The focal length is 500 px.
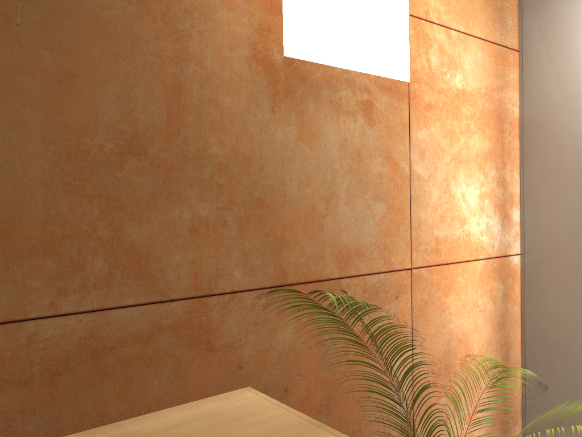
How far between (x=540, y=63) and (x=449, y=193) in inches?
32.5

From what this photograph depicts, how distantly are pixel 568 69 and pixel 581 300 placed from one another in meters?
1.02

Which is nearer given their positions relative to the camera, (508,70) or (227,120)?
(227,120)

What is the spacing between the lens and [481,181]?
7.31ft

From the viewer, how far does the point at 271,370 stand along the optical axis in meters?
1.55

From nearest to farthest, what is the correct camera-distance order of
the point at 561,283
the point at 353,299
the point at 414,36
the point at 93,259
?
the point at 353,299
the point at 93,259
the point at 414,36
the point at 561,283

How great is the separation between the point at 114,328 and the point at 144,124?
0.52 m

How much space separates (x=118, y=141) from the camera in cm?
126

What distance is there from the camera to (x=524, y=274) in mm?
2413

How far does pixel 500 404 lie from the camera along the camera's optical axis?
2.33 meters

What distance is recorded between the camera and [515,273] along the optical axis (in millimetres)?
2403

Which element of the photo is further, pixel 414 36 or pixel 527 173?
pixel 527 173

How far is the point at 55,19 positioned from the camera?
1.17 m

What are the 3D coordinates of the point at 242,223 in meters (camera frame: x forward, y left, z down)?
(1.48, 0.14, 0.01)

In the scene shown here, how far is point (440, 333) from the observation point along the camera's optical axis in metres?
2.05

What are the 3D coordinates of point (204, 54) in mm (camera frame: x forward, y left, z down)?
(1403, 240, -455)

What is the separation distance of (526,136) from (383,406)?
4.71 ft

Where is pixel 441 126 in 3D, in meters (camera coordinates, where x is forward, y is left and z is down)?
(2.05, -0.61, -0.38)

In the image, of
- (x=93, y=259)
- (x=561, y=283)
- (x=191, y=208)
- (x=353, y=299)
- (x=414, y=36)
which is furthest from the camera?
(x=561, y=283)

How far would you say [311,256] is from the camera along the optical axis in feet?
5.38

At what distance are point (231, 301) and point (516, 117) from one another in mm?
1729

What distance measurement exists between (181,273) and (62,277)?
300 millimetres

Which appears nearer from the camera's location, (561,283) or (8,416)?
(8,416)
